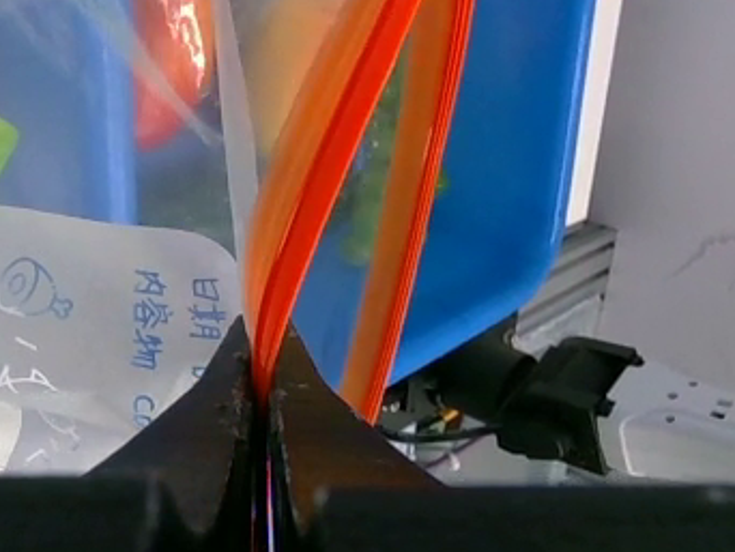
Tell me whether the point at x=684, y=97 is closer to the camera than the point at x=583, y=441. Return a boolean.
False
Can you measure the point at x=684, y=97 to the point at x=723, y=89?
It's about 35 millimeters.
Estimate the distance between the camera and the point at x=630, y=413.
Approximately 559 millimeters.
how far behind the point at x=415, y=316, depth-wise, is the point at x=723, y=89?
The gap is 384 millimeters.
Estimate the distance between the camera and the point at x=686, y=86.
Close to 817 millimeters.
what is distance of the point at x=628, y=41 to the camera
Roughly 837 millimeters.
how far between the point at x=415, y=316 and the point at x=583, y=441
Around 218 millimeters.
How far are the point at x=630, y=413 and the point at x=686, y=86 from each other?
About 393 millimeters.
